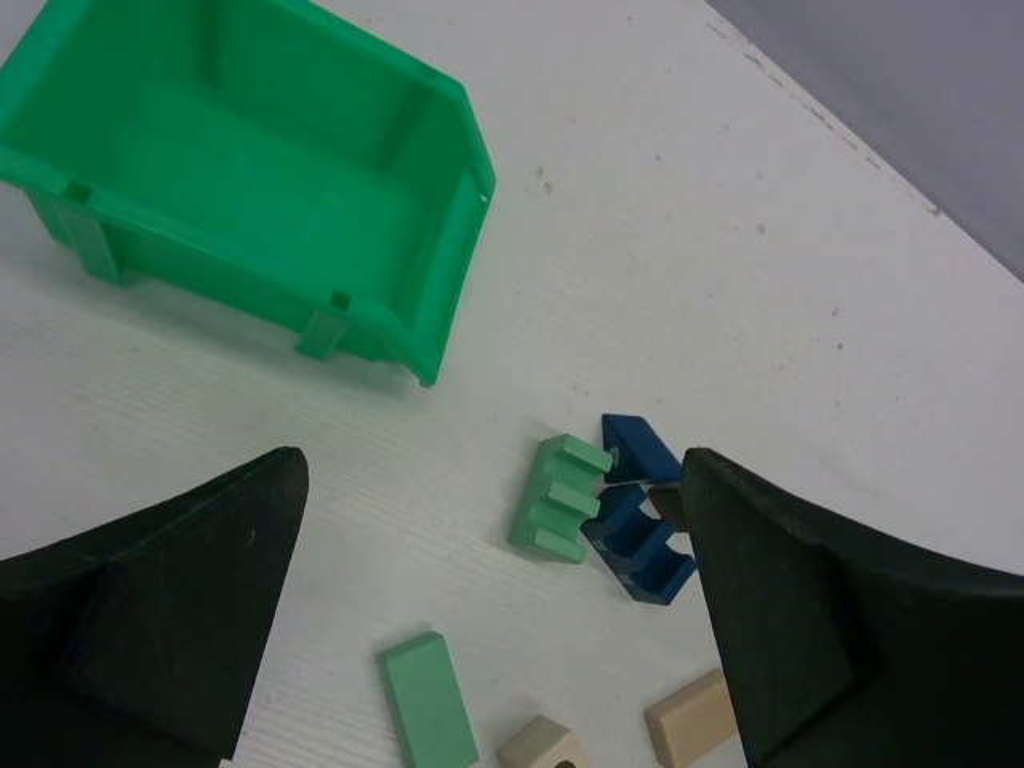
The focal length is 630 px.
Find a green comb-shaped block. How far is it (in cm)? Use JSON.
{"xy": [559, 496], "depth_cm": 31.1}
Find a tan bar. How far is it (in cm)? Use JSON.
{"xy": [692, 722], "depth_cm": 33.8}
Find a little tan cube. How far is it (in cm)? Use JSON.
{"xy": [540, 744], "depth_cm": 28.9}
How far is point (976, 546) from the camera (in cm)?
50.6
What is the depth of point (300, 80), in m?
0.279
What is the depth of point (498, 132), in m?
0.377
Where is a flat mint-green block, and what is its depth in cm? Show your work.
Pixel: (428, 703)
Edges: (392, 716), (460, 696)
Size in pixels = √((460 - 392)² + (716 - 696)²) = 71 px
Real size ≈ 3.1 cm
Distance from the camera = focal length · real size / size in pixels = 630 · 3.1 / 71 = 27.5 cm
